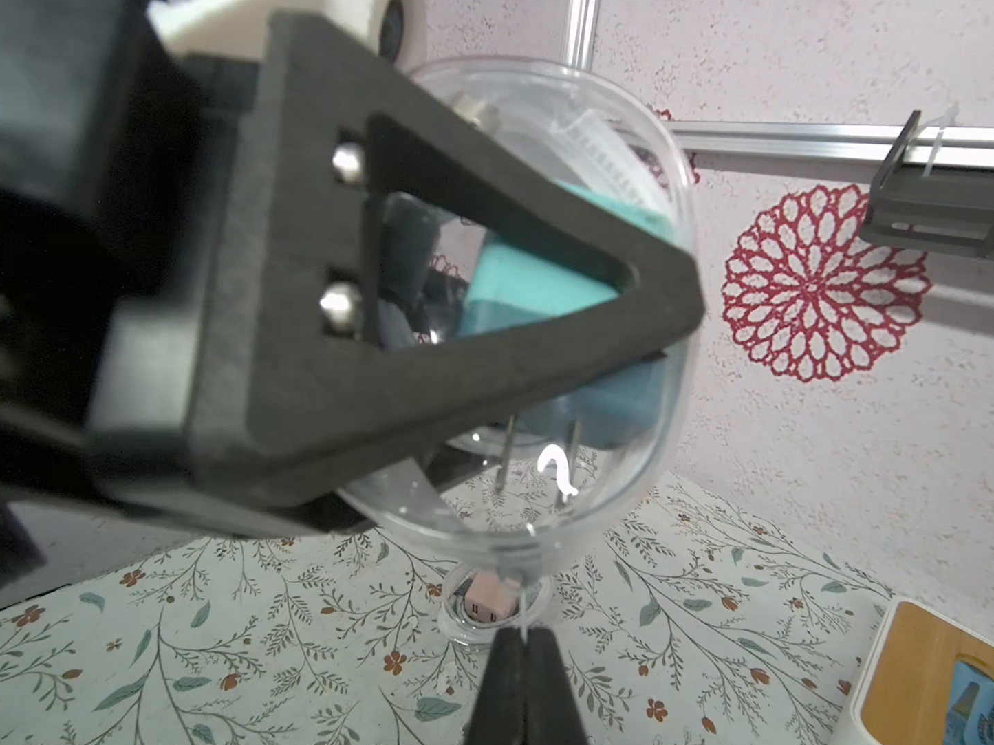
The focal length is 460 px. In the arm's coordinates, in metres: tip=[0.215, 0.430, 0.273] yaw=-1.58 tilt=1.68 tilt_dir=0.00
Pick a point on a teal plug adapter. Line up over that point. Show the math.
Teal plug adapter: at (534, 297)
Going straight down, the gripper lands at: (527, 658)
Offset right in the image ≈ -0.003 m
Offset up in the image ≈ 0.009 m
Image right, in the arm's axes = (cos(yaw), sin(yaw)) = (cos(-1.58), sin(-1.58)) = (-0.009, -1.000)
Image up, in the arm's axes = (-sin(yaw), cos(yaw)) = (1.000, -0.009)
Move = offset right × image right + offset up × image up = -0.003 × (-0.009, -1.000) + 0.009 × (1.000, -0.009) = (0.009, 0.003) m
Target = tip + move = (0.215, 0.430) + (0.009, 0.003) = (0.224, 0.433) m
Distance to move = √(0.009² + 0.003²) = 0.009 m
Lined up already (within 0.02 m)? 0.009 < 0.02, so yes
